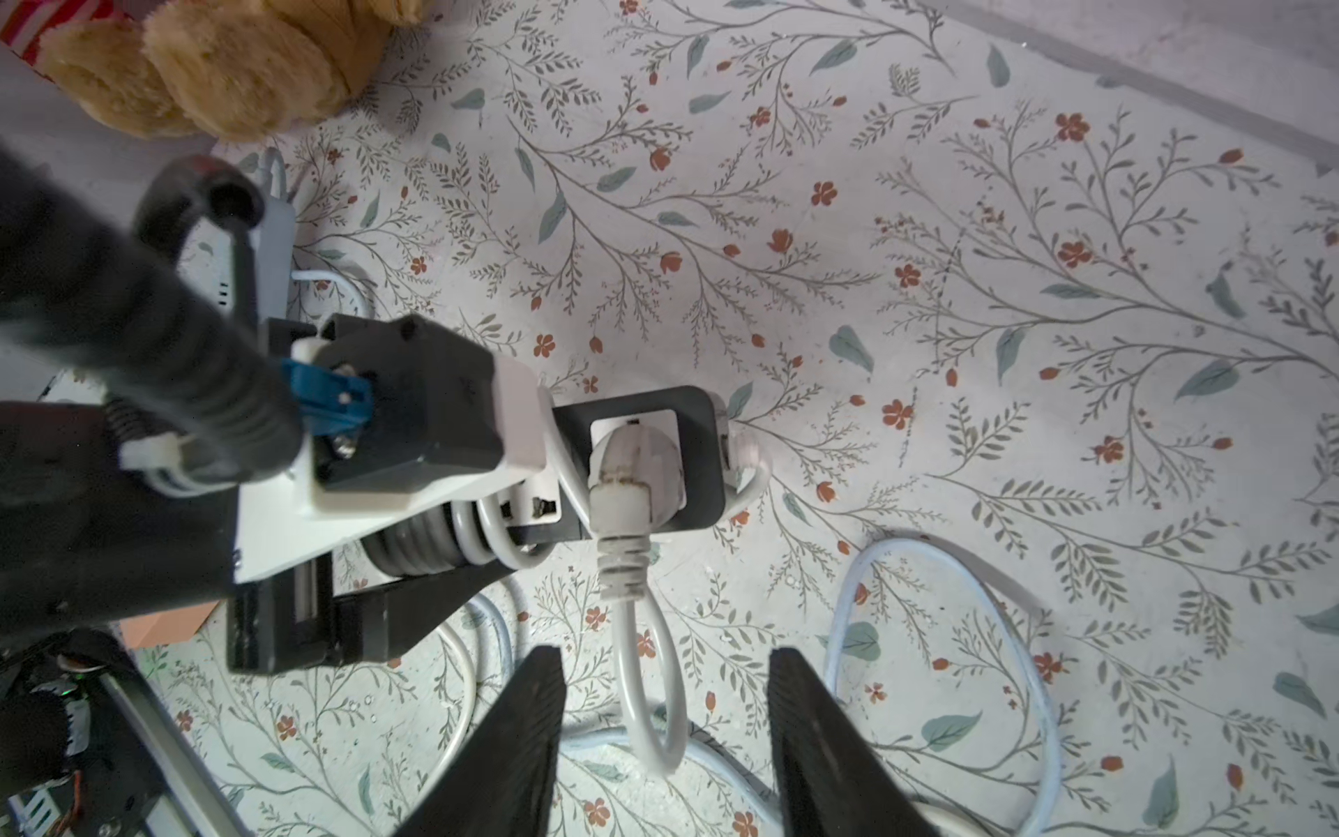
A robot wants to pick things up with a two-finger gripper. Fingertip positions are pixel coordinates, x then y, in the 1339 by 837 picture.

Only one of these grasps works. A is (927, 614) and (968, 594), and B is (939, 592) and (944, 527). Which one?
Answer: B

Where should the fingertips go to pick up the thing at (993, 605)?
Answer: [[932, 589], [974, 541]]

